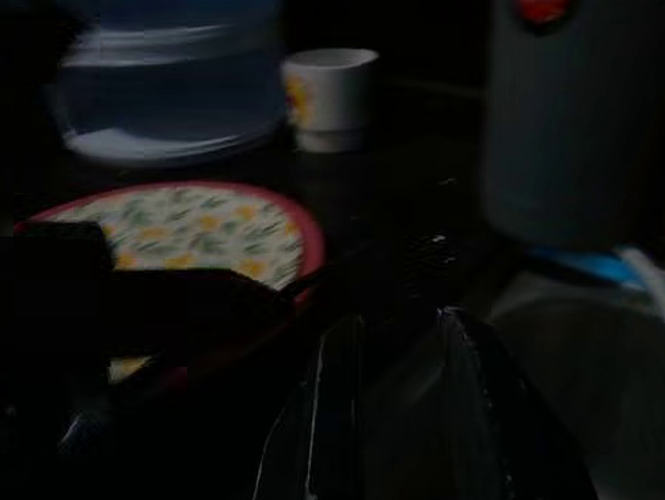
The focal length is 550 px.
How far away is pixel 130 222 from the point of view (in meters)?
0.39

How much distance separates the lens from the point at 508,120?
34.7 cm

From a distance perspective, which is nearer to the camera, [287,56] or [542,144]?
[542,144]

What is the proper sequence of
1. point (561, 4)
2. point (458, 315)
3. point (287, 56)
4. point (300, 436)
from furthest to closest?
point (287, 56) > point (561, 4) > point (458, 315) > point (300, 436)

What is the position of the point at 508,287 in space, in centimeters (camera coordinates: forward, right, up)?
(36.6, 11.9, -2.5)

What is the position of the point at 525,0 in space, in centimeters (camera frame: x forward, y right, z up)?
(30.4, 10.9, 14.1)

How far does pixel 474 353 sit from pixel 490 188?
1.041 feet

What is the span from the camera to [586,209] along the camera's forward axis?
34.2cm

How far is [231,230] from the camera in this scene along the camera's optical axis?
1.204 ft

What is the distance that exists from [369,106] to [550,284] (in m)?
0.24

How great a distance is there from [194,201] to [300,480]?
0.35m

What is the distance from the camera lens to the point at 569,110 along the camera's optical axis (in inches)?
12.38

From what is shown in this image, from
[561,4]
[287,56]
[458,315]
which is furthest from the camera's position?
[287,56]

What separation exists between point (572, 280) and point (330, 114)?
0.26 m

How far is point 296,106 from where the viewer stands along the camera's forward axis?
20.24 inches

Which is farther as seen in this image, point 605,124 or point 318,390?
point 605,124

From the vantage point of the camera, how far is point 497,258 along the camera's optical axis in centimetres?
36.7

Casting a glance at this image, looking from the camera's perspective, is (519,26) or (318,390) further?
(519,26)

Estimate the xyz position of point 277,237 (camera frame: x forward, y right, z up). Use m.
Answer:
(0.346, -0.035, 0.009)

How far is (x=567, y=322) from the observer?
1.154 ft

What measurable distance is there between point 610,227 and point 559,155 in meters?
0.06

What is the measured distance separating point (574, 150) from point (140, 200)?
30.1cm

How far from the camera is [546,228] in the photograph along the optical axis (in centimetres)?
35.7
